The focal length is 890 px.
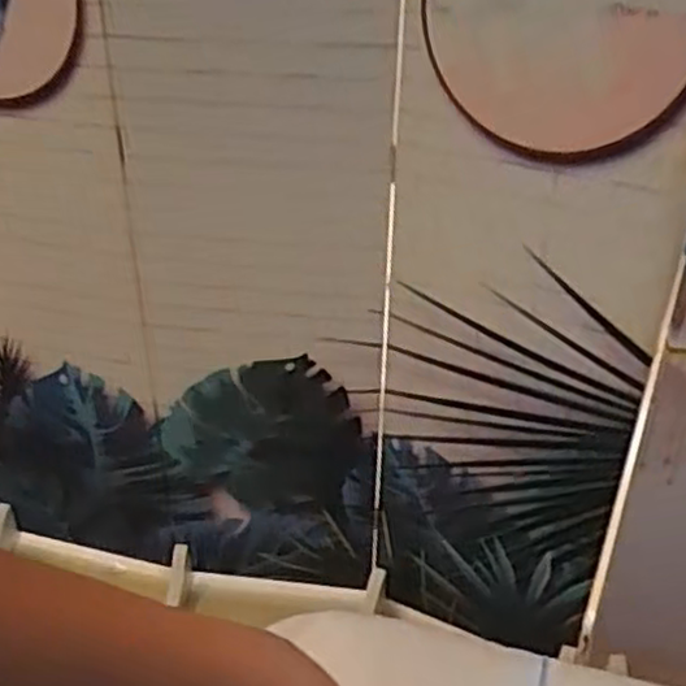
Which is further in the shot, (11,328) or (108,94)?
(11,328)

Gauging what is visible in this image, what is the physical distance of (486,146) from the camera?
1175 millimetres

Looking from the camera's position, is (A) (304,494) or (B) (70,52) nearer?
(B) (70,52)

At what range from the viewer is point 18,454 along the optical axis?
60.91 inches

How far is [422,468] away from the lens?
1459 millimetres

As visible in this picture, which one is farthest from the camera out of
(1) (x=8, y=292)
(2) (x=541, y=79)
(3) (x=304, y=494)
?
(3) (x=304, y=494)

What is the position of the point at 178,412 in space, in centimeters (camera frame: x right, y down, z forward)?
(-27.4, 11.6, 147.3)

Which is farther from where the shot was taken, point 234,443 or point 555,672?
point 234,443

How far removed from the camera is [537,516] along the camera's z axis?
1.384 meters

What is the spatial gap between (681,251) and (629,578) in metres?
0.575

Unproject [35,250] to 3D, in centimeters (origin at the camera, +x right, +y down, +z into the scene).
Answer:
(-46.2, -13.9, 133.1)

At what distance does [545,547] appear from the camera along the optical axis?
141.3cm

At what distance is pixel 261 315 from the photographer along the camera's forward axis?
4.478ft

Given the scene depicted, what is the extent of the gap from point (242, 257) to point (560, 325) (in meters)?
0.463

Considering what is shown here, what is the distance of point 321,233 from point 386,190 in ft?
0.374

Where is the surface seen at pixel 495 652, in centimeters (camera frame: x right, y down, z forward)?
(18.4, 37.4, 106.7)

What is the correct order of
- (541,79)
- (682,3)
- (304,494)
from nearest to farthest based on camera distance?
(682,3) → (541,79) → (304,494)

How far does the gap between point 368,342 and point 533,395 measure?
259 mm

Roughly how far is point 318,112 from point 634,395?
571 mm

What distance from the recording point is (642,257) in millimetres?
1126

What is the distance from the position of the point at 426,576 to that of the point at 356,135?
0.782 metres

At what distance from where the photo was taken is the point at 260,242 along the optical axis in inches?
51.40

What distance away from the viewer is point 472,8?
113.4cm
